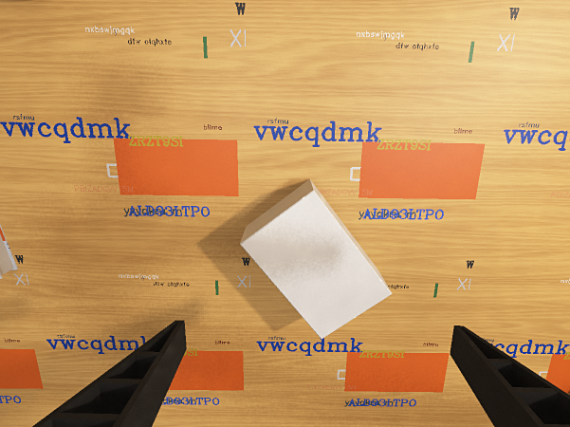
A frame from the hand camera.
Which of the block at pixel (314,260) and pixel (221,231) is at the greater distance from the camera?
Answer: pixel (221,231)
How far is pixel (60,213) from where the picture was taken? Measure in cm.
Answer: 25.6 cm
Depth of pixel (17,11) from the viewer? Measure in cm.
Answer: 21.8 cm
Estimate how far from the lens pixel (391,214) is. Measure in cm.
Answer: 25.4 cm
How much distance separates the camera from pixel (344,339)? Measure in cm.
Answer: 28.5 cm
How far off is the block at pixel (314,260) from pixel (17,11)? Measure in cm.
Answer: 24.4 cm
Taking 45 cm as the threshold, is pixel (275,346) beyond it from the camera? True or false?
Answer: false
Depth of pixel (247,213) from the viewer? Measure in cm.
Answer: 25.5 cm
